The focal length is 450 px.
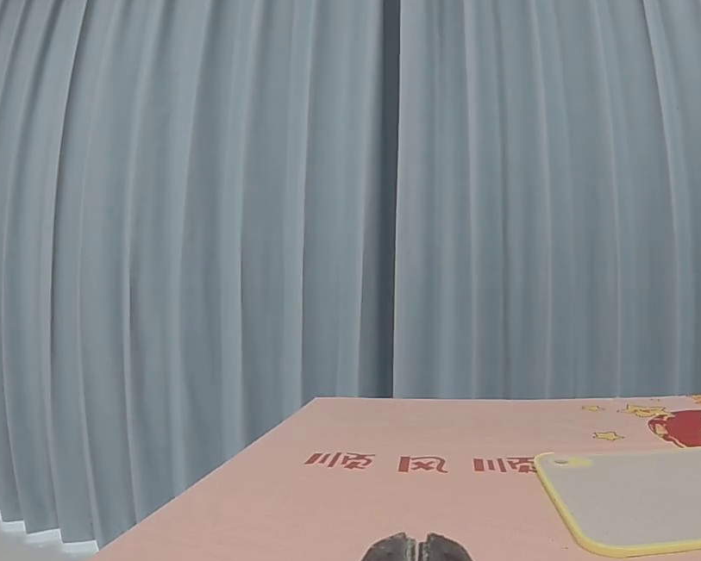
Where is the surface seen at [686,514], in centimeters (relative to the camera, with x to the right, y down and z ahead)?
(23.6, 16.4, 23.9)

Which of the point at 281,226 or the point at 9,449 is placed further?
the point at 9,449

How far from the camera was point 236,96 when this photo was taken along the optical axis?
133.8 cm

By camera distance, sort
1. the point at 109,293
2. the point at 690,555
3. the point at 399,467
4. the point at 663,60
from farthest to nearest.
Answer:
the point at 109,293, the point at 663,60, the point at 399,467, the point at 690,555

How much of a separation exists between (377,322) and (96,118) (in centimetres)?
122.4

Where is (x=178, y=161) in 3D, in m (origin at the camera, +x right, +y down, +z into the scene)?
(-0.543, -0.378, 1.374)

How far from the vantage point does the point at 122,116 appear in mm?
1436

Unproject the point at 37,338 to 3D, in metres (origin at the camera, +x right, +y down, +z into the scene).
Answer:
(-1.142, 0.189, 1.456)

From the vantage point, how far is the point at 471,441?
473 millimetres

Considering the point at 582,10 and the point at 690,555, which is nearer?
the point at 690,555

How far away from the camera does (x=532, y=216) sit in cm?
115.8

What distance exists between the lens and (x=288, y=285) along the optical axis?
1254mm

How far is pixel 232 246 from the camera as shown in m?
1.31

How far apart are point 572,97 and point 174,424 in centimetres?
153.7

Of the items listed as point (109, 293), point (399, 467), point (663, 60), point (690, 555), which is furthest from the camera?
point (109, 293)

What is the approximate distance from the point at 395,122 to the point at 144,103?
0.85m

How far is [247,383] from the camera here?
1280mm

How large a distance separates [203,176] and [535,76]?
40.60 inches

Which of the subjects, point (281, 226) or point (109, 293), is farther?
point (109, 293)

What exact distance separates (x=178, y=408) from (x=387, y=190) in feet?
2.94

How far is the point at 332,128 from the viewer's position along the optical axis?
1.27 m

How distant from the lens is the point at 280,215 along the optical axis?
1.29 metres

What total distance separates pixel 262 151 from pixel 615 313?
111.0 cm
